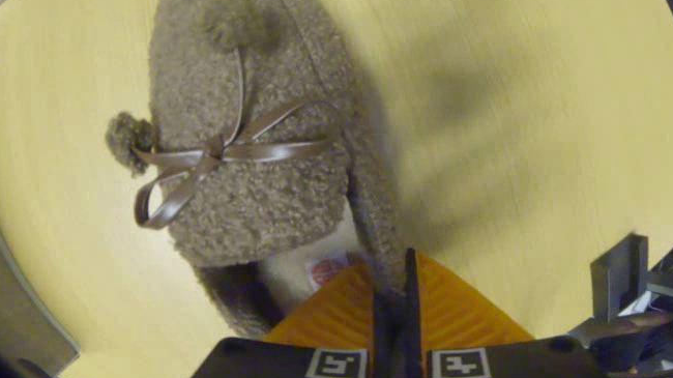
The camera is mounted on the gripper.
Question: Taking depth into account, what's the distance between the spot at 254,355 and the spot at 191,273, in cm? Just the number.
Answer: 12

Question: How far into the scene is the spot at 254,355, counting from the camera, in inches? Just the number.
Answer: 3

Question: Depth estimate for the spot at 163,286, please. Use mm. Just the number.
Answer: 184

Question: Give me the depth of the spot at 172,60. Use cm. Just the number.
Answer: 10

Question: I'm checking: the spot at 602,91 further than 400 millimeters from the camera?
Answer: No

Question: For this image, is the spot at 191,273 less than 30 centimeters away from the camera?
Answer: Yes

